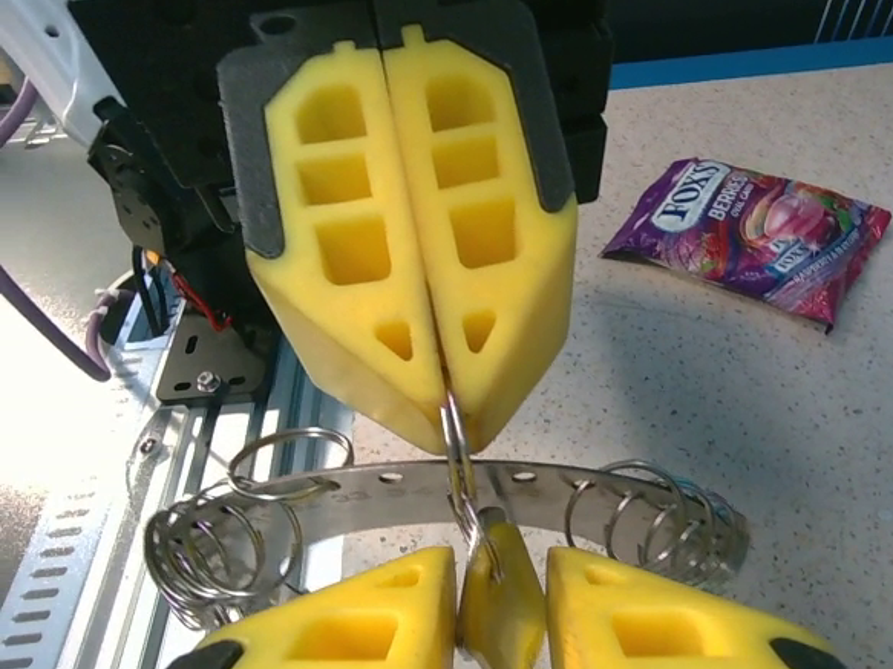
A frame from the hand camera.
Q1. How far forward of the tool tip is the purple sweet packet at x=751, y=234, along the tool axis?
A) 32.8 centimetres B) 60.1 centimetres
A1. A

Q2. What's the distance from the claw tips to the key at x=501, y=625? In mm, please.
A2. 8 millimetres.

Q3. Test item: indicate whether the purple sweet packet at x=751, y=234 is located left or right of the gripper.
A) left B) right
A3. B

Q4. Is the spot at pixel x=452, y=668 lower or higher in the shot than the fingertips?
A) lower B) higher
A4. A

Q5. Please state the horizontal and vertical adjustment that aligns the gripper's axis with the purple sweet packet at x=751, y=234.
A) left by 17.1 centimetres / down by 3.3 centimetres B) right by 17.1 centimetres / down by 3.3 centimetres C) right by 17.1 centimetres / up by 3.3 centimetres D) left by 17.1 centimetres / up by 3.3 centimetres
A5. B

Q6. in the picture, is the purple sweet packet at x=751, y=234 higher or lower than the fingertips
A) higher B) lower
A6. A

